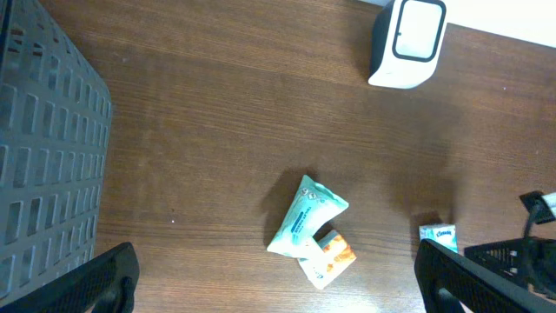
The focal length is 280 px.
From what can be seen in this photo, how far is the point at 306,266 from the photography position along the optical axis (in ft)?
1.385

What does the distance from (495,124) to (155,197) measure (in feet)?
1.981

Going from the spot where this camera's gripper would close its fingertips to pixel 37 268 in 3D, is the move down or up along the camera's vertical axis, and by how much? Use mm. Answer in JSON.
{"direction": "down", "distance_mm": 54}

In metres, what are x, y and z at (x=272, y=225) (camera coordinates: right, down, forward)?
(-0.012, 0.105, 0.434)

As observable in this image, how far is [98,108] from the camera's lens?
1.090 feet

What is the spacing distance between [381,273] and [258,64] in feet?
1.289

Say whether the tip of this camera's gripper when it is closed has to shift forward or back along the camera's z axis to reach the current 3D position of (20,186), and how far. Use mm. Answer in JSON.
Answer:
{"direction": "forward", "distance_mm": 95}

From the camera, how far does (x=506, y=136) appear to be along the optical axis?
0.522 m

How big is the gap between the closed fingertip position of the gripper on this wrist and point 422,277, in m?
0.047

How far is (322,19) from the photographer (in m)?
0.465

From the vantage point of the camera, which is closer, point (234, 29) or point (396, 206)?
point (234, 29)

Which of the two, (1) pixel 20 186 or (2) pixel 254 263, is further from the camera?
(2) pixel 254 263

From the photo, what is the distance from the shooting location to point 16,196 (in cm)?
18.6

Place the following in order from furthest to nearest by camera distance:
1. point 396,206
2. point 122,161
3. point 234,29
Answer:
point 396,206 > point 234,29 > point 122,161

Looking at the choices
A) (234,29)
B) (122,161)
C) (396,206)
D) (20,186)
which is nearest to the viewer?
(20,186)

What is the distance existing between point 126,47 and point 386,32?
0.382 metres

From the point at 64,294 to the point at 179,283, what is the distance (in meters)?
0.385

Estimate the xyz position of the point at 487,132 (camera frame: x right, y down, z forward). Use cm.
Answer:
(38.3, -4.6, 51.5)

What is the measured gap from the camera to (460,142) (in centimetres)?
50.3

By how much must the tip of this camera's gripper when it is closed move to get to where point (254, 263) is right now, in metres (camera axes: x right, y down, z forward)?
(-0.037, 0.126, 0.331)

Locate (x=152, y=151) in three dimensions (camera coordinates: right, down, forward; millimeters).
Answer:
(-185, -8, 408)

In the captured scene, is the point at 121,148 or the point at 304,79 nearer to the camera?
the point at 121,148

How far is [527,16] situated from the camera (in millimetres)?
479

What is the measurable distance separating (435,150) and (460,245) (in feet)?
0.569

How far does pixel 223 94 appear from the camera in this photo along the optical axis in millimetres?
431

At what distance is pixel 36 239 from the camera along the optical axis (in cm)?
21.5

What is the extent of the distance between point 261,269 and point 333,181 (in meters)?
0.176
